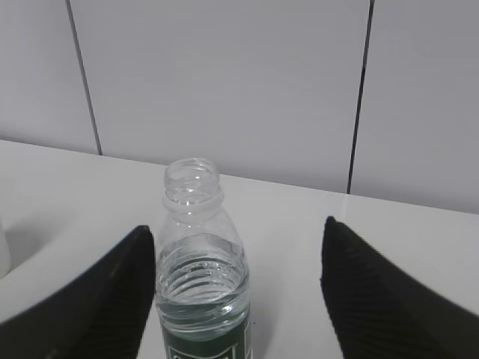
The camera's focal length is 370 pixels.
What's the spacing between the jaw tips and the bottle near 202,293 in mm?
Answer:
108 mm
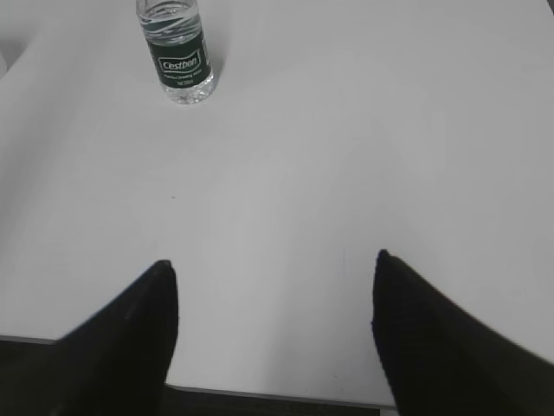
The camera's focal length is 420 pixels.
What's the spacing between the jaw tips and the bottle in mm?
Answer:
360 mm
